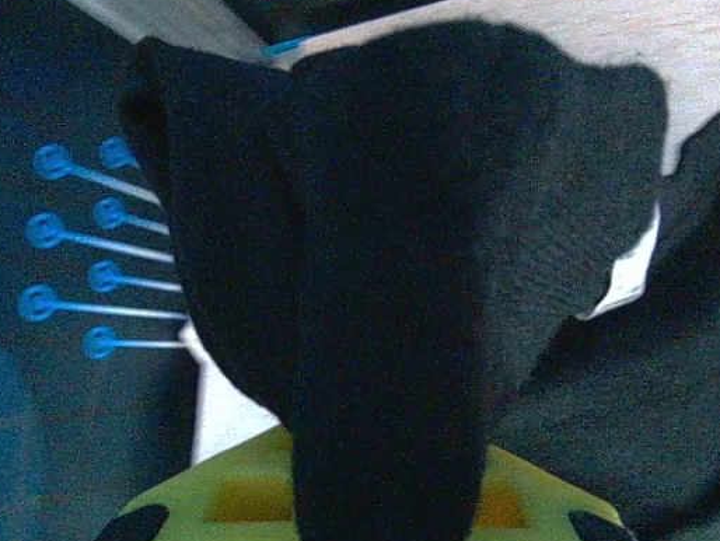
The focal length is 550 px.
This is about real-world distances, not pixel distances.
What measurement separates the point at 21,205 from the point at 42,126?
44 millimetres

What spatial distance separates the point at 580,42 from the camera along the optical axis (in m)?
0.309

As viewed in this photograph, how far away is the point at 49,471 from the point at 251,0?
30.6 centimetres

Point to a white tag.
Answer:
(631, 274)

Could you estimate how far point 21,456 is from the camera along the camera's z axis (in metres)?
0.253

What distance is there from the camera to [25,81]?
0.876 ft

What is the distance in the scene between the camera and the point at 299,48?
15.36 inches

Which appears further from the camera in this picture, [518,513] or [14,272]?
[14,272]

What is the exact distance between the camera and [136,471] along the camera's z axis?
0.315m

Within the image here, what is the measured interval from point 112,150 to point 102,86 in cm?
3.8

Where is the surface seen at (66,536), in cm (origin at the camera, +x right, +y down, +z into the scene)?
(-14.4, 13.0, 27.1)

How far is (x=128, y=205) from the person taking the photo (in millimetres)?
325

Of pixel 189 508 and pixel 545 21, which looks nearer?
pixel 189 508

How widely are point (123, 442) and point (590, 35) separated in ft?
1.158

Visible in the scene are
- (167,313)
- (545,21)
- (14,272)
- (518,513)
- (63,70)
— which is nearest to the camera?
(518,513)

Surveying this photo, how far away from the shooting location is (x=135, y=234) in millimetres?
328

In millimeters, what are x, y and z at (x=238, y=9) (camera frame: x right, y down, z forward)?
(-85, -182, 371)

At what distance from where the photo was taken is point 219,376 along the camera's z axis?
0.335 meters
